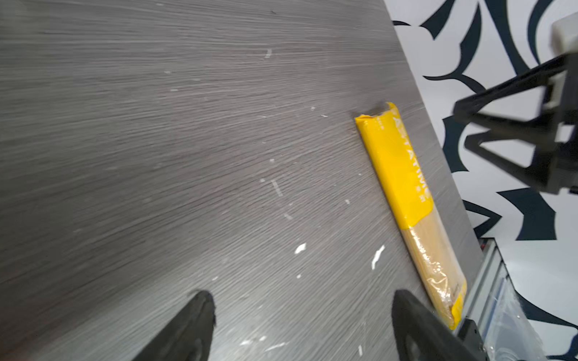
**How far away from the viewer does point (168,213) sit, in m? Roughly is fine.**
~0.18 m.

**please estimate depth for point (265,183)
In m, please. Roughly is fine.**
~0.22 m.

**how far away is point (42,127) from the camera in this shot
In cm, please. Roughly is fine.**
~15 cm.

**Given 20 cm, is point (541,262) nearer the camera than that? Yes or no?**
No.

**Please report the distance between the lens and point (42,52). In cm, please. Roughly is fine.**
~15 cm.

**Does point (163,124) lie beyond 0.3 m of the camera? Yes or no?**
No.

